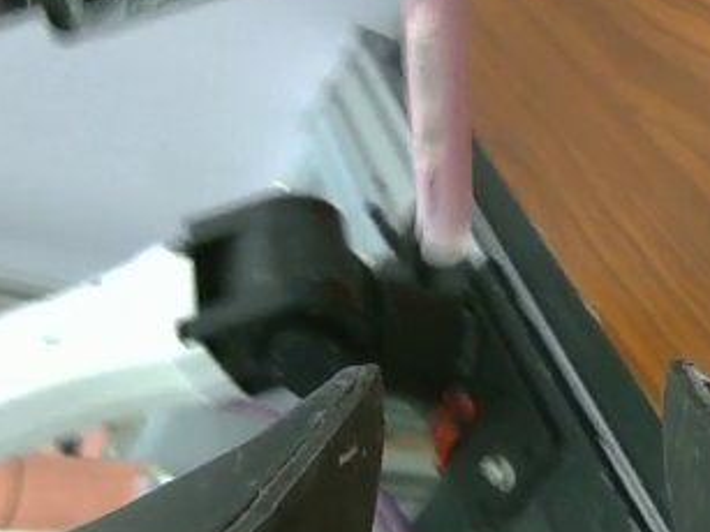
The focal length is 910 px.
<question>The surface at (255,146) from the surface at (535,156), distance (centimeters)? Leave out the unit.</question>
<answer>30.0</answer>
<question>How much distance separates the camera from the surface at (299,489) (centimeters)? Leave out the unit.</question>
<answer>9.9</answer>
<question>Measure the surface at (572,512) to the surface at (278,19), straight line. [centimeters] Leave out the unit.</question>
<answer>42.2</answer>
